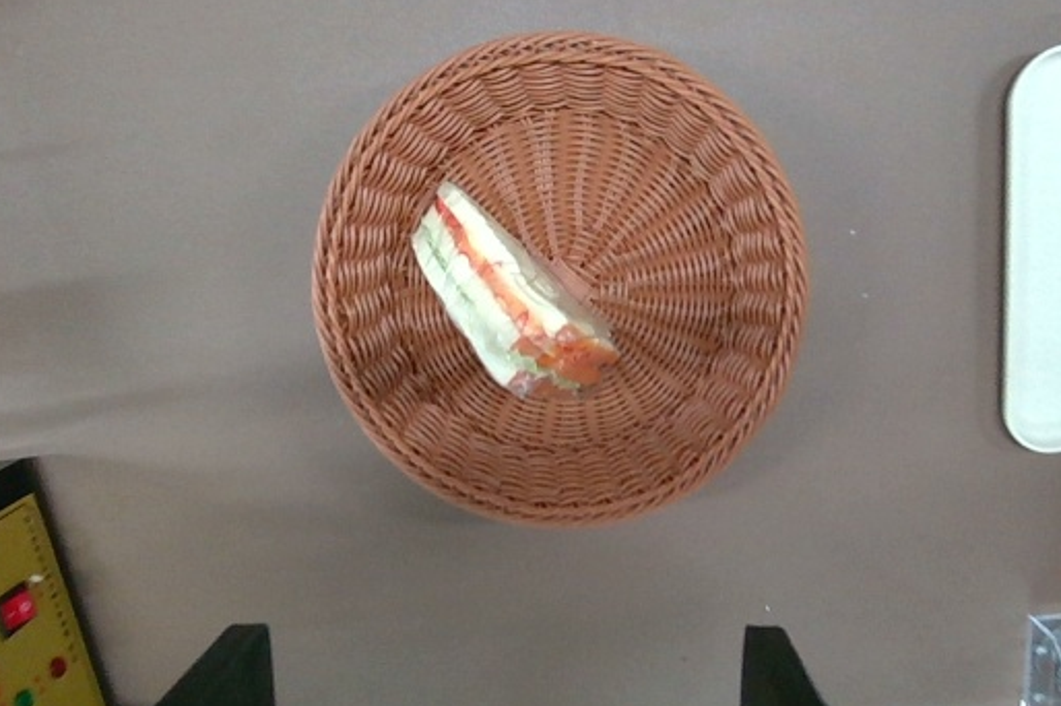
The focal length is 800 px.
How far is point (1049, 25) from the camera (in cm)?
49.1
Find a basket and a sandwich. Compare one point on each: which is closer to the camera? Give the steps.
Basket: at (723, 292), depth ≈ 51.5 cm
Sandwich: at (506, 300), depth ≈ 42.1 cm
Depths: 42.1 < 51.5
Closer to the camera: sandwich
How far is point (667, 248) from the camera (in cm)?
50.7
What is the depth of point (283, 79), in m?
0.493
